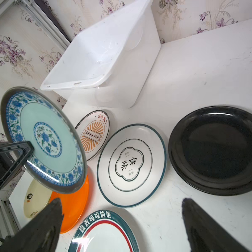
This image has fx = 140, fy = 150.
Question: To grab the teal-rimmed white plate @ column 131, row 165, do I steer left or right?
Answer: Right.

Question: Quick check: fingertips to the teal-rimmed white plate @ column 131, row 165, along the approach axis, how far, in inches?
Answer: 7.4in.

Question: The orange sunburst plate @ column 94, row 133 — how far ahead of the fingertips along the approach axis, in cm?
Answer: 33.5cm.

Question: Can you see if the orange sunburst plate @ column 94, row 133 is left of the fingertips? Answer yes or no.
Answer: Yes.

